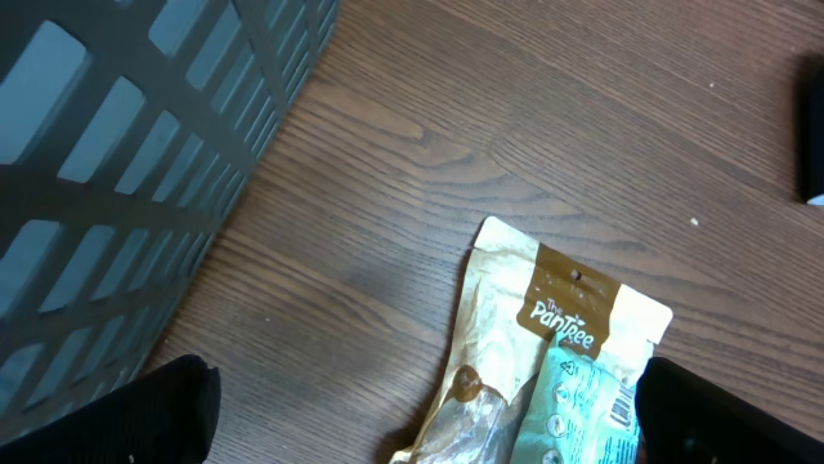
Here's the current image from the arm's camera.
As seen from the camera, a string stretched from the gripper to the teal packet near 580,413 would run in which direction, right or left?
Answer: right
Which half of the photo, right or left, would you crop off to keep the part of the brown snack bag near 541,309?
Answer: left
